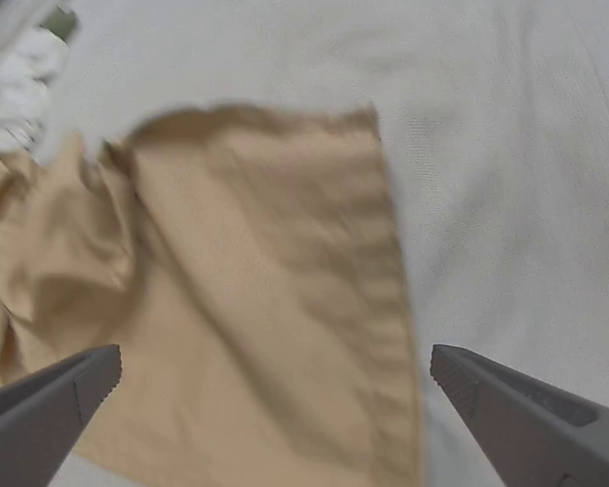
Estimate depth: the point at (396, 196).
A) 29.1 centimeters B) 18.7 centimeters
Answer: B
Estimate depth: the point at (113, 211).
A) 9.1 centimeters B) 13.7 centimeters C) 30.8 centimeters D) 20.5 centimeters
Answer: D
Estimate depth: the point at (21, 133).
A) 32.2 centimeters B) 22.4 centimeters
Answer: A
Estimate depth: the point at (463, 205).
A) 17.4 centimeters B) 33.9 centimeters C) 8.9 centimeters D) 4.6 centimeters
Answer: A
Estimate depth: the point at (525, 250).
A) 71.0 centimeters B) 7.6 centimeters C) 33.7 centimeters D) 16.0 centimeters
Answer: D
Estimate depth: the point at (34, 92).
A) 60.4 centimeters B) 196.7 centimeters C) 33.5 centimeters D) 109.0 centimeters
Answer: C
What distance is the point at (414, 414) from the camera at?
A) 9.1 centimeters B) 3.2 centimeters C) 5.4 centimeters D) 15.4 centimeters
Answer: D
how far away is the point at (463, 205) from the point at (21, 133)
A) 34.5 centimeters B) 48.7 centimeters
Answer: B
